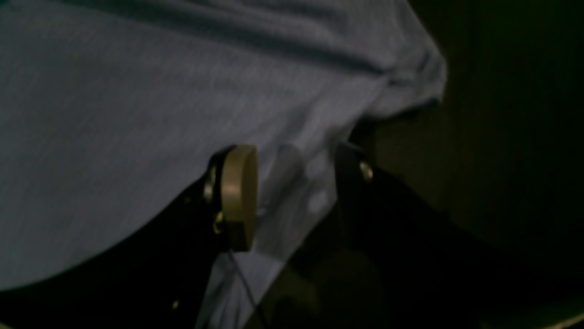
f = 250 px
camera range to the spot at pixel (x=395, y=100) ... 9 inches
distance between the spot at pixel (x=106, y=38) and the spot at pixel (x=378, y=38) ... 10 inches
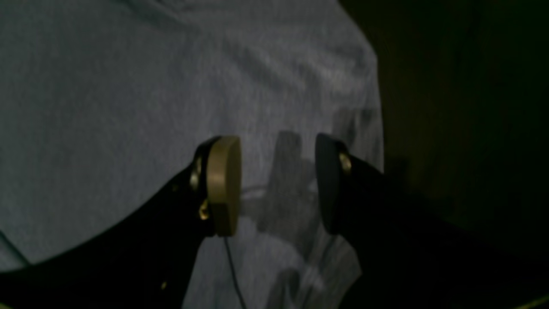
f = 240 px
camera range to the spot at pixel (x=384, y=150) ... 8 inches
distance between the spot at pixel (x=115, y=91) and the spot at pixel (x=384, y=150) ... 10 inches
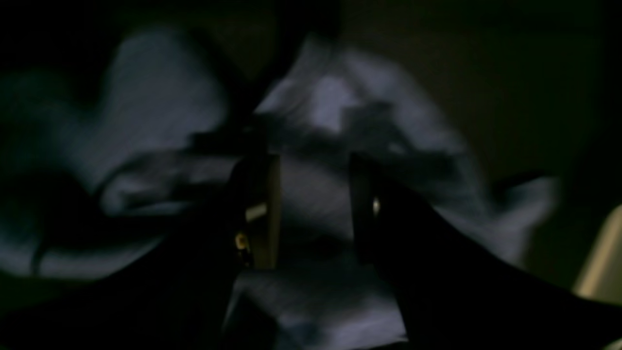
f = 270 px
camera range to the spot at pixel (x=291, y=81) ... 6 inches
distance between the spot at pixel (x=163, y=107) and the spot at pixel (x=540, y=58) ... 11 inches
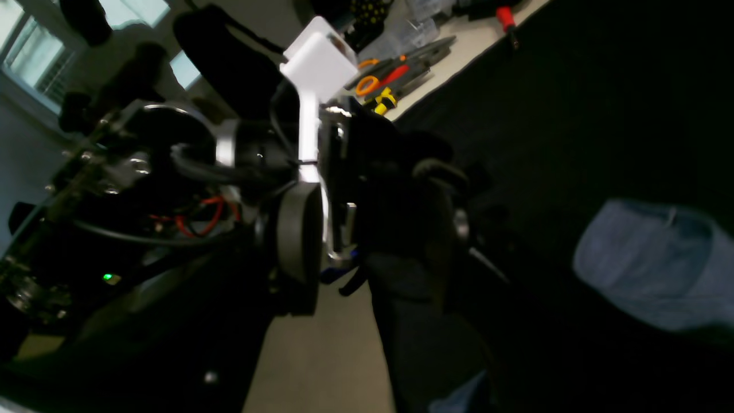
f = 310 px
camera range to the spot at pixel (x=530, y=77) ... 16 inches
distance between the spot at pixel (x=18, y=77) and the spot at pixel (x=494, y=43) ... 123 inches
